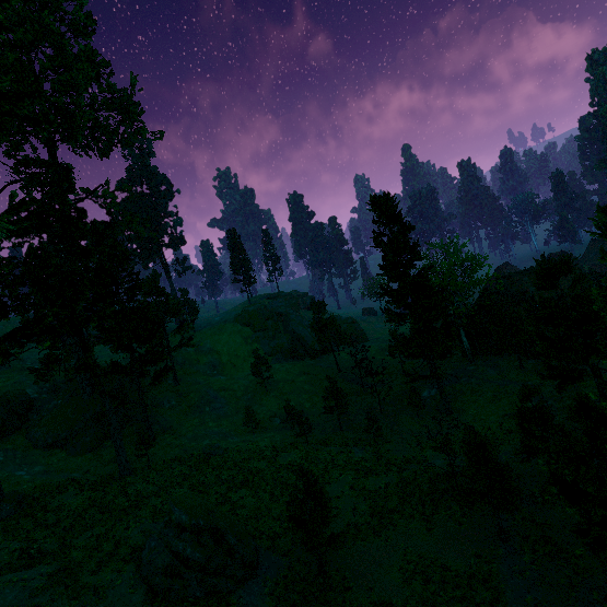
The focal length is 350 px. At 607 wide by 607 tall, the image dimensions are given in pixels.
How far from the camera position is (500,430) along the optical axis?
110 ft

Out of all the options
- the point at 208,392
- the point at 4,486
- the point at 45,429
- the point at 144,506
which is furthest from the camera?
the point at 208,392

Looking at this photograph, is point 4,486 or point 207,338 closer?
point 4,486

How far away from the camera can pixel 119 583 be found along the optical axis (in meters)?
17.7

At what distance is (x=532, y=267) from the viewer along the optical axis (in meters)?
62.7

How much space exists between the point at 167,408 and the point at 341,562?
99.6 feet

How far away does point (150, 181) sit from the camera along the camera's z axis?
236 ft

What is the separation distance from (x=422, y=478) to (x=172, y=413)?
30029 mm

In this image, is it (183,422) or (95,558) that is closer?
(95,558)

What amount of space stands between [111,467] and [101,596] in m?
19.0

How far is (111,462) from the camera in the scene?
1358 inches

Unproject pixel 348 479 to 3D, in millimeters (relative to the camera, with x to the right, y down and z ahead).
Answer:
(3591, 14352, 29581)

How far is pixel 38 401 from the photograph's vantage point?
42.5 meters

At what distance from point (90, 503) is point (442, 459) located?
92.8 feet

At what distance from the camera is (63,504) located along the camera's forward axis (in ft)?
87.1

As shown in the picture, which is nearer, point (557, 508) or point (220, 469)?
point (557, 508)

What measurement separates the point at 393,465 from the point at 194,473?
1764 centimetres

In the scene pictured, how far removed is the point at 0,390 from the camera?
4281 centimetres

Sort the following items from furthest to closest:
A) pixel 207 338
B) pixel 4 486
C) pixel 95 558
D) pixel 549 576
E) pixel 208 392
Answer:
1. pixel 207 338
2. pixel 208 392
3. pixel 4 486
4. pixel 95 558
5. pixel 549 576

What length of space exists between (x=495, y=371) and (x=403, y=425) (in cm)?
1421

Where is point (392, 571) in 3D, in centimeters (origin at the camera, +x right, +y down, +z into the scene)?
(484, 1479, 2036)

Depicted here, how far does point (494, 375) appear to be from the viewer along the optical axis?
140 ft

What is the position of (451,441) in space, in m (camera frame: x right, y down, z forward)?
(13.84, 12.94, 34.26)
